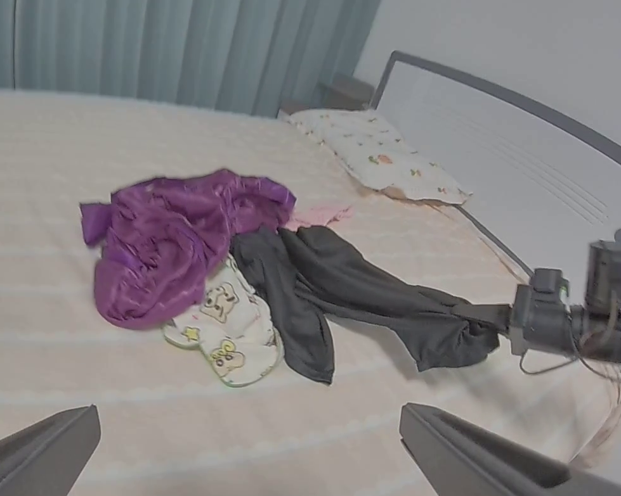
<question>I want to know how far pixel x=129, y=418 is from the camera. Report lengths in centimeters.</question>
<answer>26 centimeters</answer>
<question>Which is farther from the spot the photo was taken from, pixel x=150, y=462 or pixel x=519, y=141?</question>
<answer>Pixel x=519, y=141</answer>
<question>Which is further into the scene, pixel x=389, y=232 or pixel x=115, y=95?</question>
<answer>Pixel x=115, y=95</answer>
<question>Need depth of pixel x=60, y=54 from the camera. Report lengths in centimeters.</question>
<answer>106 centimeters</answer>
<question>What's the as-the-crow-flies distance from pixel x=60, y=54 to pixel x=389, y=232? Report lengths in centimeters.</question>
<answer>154 centimeters</answer>
